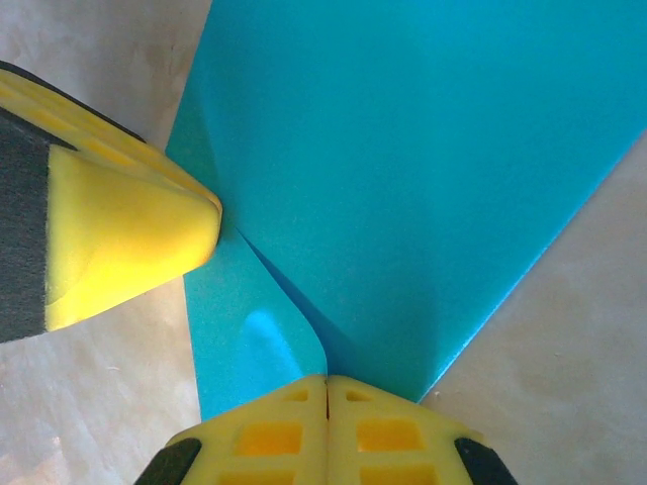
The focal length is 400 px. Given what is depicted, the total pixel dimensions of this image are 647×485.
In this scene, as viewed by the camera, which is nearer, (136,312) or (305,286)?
(305,286)

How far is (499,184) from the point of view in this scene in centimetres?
7.0

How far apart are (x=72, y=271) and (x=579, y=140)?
92mm

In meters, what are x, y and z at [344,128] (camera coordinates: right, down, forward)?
(0.004, -0.025, 0.085)

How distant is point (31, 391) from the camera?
7.65 inches

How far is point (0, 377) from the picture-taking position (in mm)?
216

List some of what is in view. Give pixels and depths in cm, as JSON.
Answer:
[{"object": "sheet", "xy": [425, 172], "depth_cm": 7.7}]

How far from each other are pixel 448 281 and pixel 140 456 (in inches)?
5.36

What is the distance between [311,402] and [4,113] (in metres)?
0.07

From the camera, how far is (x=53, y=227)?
7.0cm

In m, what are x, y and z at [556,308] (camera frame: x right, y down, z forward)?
(0.040, 0.011, 0.067)

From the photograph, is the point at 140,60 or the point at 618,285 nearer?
the point at 618,285

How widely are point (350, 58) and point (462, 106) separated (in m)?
0.03

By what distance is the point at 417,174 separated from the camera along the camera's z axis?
7.8cm

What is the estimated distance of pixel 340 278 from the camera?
0.09 metres

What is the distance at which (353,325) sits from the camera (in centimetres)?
8.9

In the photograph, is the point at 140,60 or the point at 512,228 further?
the point at 140,60

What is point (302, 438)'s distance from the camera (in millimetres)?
65
